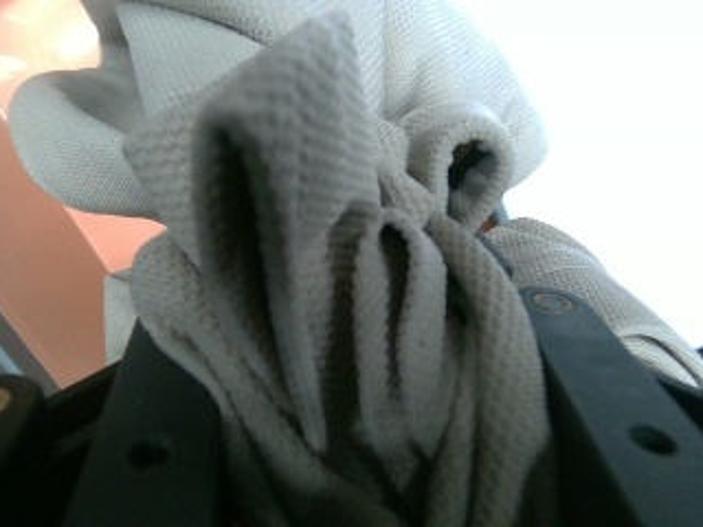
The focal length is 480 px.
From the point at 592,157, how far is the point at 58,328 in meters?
0.276

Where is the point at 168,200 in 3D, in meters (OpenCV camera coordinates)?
(-0.026, -0.009, 0.065)

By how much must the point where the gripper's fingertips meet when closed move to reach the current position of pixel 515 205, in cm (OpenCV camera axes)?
(9.0, -2.7, 15.5)

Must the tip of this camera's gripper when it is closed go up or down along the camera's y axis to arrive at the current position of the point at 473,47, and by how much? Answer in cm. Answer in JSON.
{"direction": "up", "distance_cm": 4.3}

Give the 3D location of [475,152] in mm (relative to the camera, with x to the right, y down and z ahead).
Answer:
(25, -23, 99)

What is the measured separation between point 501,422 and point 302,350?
2.8 cm

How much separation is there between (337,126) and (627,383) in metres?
0.050

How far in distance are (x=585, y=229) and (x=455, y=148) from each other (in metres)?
0.202

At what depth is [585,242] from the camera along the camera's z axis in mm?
272

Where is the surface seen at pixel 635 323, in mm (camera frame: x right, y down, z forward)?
(51, 11, 89)

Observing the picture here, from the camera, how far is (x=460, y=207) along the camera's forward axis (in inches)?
4.03

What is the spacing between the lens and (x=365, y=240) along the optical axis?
6.9 centimetres

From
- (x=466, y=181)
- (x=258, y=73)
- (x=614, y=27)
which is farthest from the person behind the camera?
(x=614, y=27)

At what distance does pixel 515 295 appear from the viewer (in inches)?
2.88

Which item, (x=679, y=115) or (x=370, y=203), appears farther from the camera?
(x=679, y=115)

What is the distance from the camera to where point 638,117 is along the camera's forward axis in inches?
9.95

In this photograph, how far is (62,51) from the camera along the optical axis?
0.221 m

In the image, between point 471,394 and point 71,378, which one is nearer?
point 471,394

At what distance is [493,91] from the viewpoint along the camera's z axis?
0.354ft

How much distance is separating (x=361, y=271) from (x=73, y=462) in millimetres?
49

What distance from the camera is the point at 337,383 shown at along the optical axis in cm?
6.9

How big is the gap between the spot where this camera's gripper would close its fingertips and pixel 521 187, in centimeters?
18.2

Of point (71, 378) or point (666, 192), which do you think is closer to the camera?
point (71, 378)

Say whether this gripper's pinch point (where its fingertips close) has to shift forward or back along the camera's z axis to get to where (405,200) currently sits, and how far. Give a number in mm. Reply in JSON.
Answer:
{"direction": "back", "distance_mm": 25}

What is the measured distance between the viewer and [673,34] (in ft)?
0.793

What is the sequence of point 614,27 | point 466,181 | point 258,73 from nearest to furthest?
point 258,73 < point 466,181 < point 614,27
